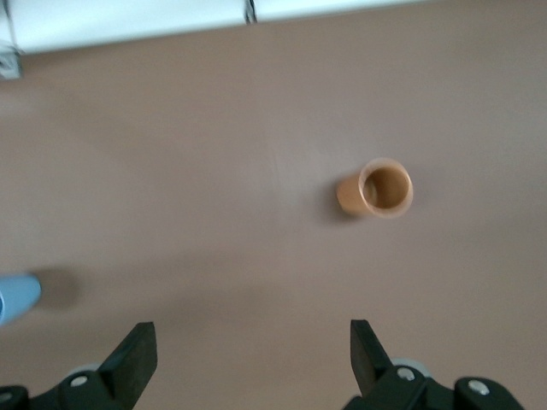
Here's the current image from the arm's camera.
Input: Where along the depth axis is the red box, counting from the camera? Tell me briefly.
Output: No red box in view, so I can't say.
